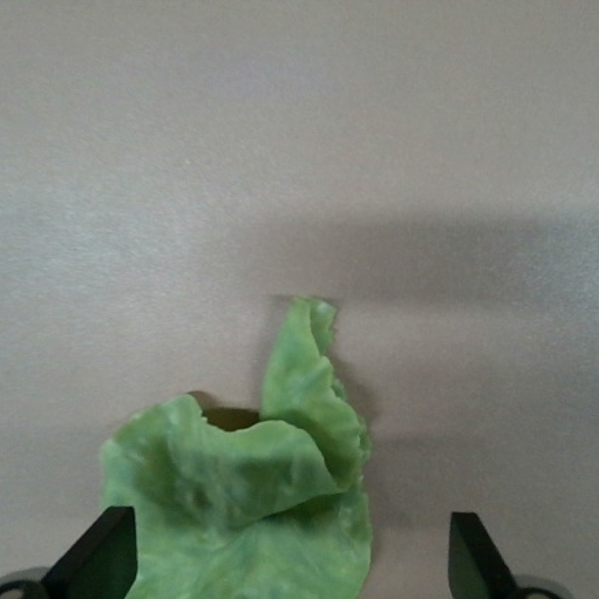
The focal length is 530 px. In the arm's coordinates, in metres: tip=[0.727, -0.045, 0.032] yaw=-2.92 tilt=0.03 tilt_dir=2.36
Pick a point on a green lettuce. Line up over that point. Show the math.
Green lettuce: at (249, 536)
Going straight down, the gripper lands at: (296, 509)
Gap right in the image ≈ -0.019 m
Gap up in the image ≈ -0.015 m
Image right, in the arm's axes = (cos(yaw), sin(yaw)) = (cos(-2.92), sin(-2.92)) = (-0.976, -0.220)
Image up, in the arm's axes = (-sin(yaw), cos(yaw)) = (0.220, -0.976)
Move = gap right × image right + gap up × image up = -0.019 × (-0.976, -0.220) + (-0.015) × (0.220, -0.976) = (0.015, 0.019) m
New position = tip + move = (0.727, -0.045) + (0.015, 0.019) = (0.742, -0.026) m
Distance to move = √(0.015² + 0.019²) = 0.024 m
Already lined up (within 0.02 m)? 0.024 ≥ 0.02, so no
